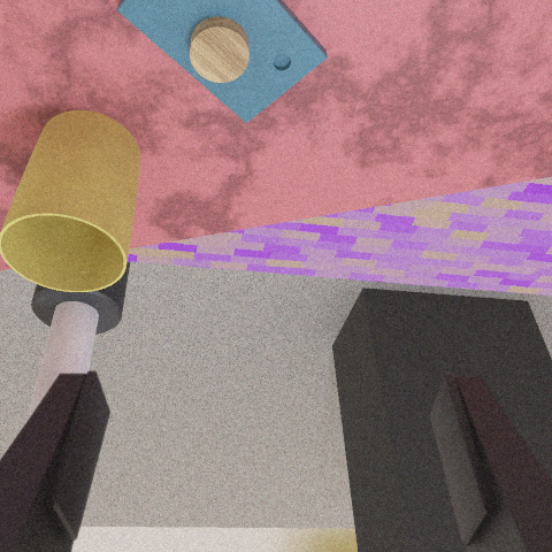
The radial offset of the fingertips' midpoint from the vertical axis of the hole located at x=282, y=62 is 9 cm.
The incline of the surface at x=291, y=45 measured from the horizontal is 0°.
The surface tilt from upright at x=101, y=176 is 1°.
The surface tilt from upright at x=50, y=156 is 2°.
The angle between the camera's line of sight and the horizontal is 38°.
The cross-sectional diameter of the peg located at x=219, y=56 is 4 cm.
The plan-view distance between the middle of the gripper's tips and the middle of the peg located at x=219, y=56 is 8 cm.
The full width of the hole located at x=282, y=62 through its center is 1 cm.
